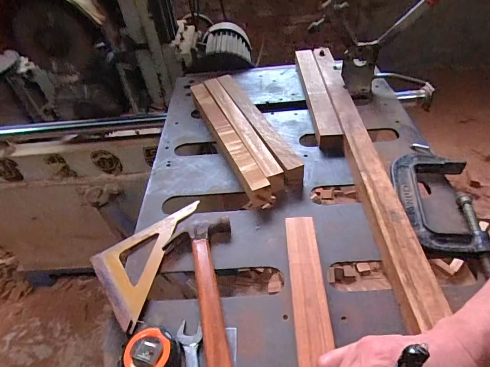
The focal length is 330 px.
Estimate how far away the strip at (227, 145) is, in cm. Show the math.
Edges: (196, 84), (266, 203)
Actual size ≈ 27.1 cm
Apparent size = √((266 - 196)² + (203 - 84)²) = 138 px
Distance = focal length · actual size / apparent size = 330 · 27.1 / 138 = 64.8 cm
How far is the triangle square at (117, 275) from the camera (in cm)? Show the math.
Edges: (198, 200), (129, 333)
Actual size ≈ 22.2 cm
Apparent size = √((198 - 129)² + (333 - 200)²) = 150 px
Distance = focal length · actual size / apparent size = 330 · 22.2 / 150 = 48.8 cm
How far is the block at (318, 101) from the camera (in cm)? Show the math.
Edges: (305, 50), (333, 151)
Actual size ≈ 23.4 cm
Apparent size = √((333 - 305)² + (151 - 50)²) = 105 px
Distance = focal length · actual size / apparent size = 330 · 23.4 / 105 = 73.5 cm
